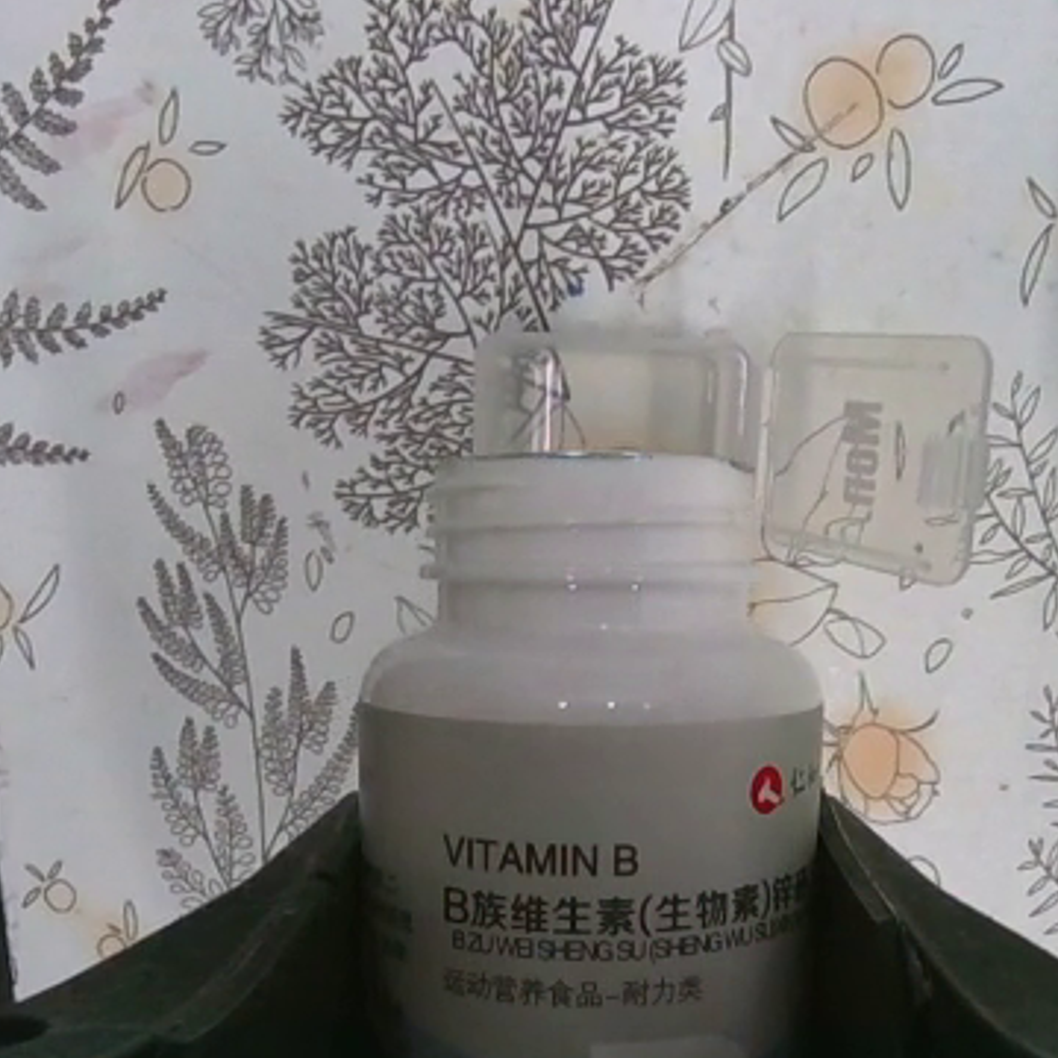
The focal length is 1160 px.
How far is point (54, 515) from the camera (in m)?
0.184
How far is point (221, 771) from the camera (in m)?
0.195
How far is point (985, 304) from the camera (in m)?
0.177
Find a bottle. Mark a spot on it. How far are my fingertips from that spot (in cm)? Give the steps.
Where the fingertips would meet: at (595, 817), depth ≈ 14.9 cm
Bottle: at (589, 780), depth ≈ 10.3 cm
Ahead = object depth - fingertip depth = 10.3 - 14.9 = -4.6 cm
Right of the fingertips ≈ 0.0 cm
Down from the fingertips ≈ -0.9 cm
Distance = √(ahead² + right² + down²) = √((-4.6)² + 0.0² + (-0.9)²) = 4.7 cm
